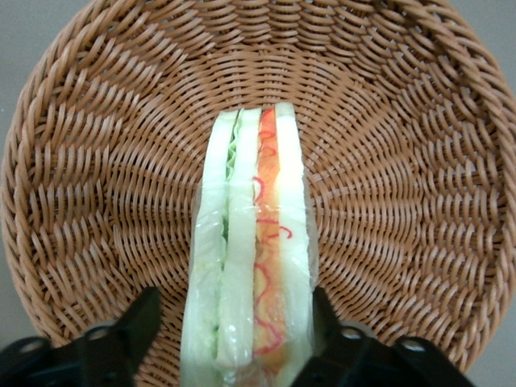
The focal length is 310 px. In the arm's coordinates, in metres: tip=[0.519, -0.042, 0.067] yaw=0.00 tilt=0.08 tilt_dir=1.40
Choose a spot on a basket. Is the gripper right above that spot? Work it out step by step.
Basket: at (97, 161)
Going straight down, the gripper lands at: (237, 297)
Gap right in the picture ≈ -0.093 m
Gap up in the picture ≈ 0.073 m
Picture right, in the arm's axes = (cos(yaw), sin(yaw)) = (cos(0.00), sin(0.00)) = (1.000, 0.000)
Picture up, in the arm's axes = (-sin(yaw), cos(yaw)) = (0.000, 1.000)
Move = gap right × picture right + gap up × picture up = -0.093 × (1.000, 0.000) + 0.073 × (0.000, 1.000) = (-0.093, 0.073) m
Target = tip + move = (0.519, -0.042) + (-0.093, 0.073) = (0.426, 0.031) m
Length of the move = √((-0.093)² + 0.073²) = 0.118 m
Lined up (within 0.02 m)? 0.118 ≥ 0.02, so no
